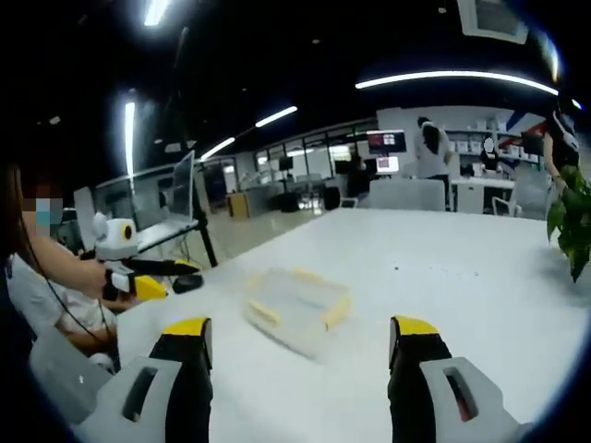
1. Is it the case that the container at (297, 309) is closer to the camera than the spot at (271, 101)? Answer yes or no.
Yes.
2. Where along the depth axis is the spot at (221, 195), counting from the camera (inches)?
204.8 in.
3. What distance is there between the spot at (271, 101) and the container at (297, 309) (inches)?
177.6 in.
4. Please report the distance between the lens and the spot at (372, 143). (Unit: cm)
275.1 cm.
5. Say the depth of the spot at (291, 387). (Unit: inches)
7.6 in.
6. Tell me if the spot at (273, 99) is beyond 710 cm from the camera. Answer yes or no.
No.
